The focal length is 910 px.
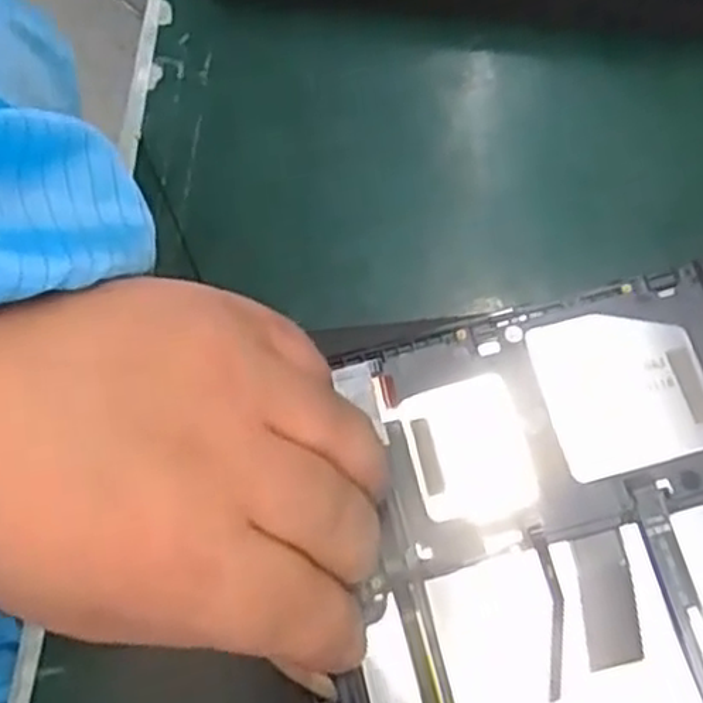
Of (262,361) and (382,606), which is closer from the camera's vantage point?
(262,361)

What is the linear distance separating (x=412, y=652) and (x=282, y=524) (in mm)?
62

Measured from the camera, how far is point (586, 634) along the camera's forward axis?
22.8 cm

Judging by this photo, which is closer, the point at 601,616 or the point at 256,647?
the point at 256,647

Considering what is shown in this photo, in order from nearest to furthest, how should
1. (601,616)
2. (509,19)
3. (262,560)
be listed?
(262,560)
(601,616)
(509,19)

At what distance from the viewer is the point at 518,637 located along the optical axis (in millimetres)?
229

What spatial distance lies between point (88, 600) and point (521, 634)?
10.5cm

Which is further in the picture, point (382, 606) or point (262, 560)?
point (382, 606)

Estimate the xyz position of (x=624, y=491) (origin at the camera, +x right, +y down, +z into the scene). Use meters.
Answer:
(0.069, 0.035, 0.235)

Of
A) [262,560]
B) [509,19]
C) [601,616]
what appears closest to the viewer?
[262,560]

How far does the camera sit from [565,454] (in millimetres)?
239

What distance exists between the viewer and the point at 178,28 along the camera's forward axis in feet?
1.002

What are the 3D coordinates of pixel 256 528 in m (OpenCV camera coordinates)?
(-0.019, 0.035, 0.187)

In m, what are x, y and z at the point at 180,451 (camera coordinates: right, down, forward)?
(-0.034, 0.019, 0.184)

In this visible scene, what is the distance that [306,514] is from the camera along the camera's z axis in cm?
19.1

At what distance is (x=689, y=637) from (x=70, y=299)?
16.3cm

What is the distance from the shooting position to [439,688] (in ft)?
0.746

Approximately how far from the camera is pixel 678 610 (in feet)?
0.741

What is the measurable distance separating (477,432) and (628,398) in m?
0.041

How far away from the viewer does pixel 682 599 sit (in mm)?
226

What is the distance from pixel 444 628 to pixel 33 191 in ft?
0.464

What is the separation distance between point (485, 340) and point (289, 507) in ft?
0.270

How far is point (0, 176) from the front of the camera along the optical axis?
7.57 inches
